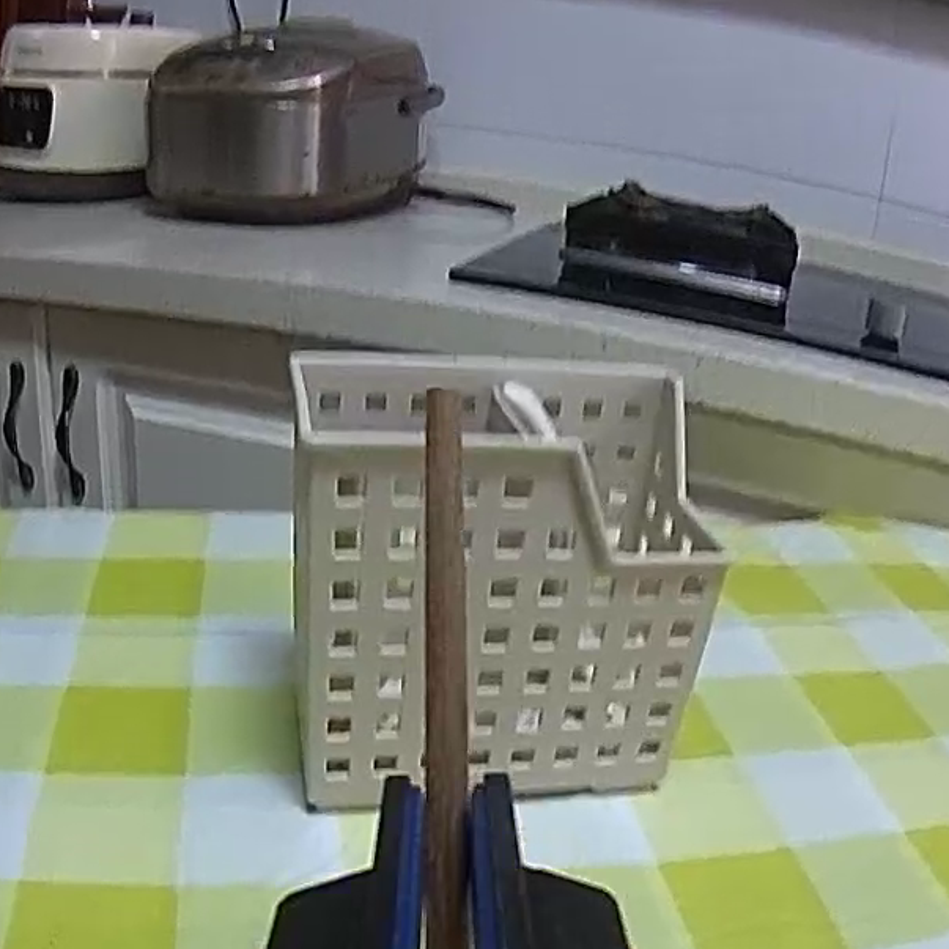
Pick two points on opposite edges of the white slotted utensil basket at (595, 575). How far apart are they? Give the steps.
Physical size ≈ 16.1 cm
Edges: (505, 361), (517, 792)
Size in pixels = √((517 - 505)² + (792 - 361)²) = 431 px
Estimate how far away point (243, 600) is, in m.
0.473
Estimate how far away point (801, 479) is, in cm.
66.2
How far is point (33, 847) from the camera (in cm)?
31.3
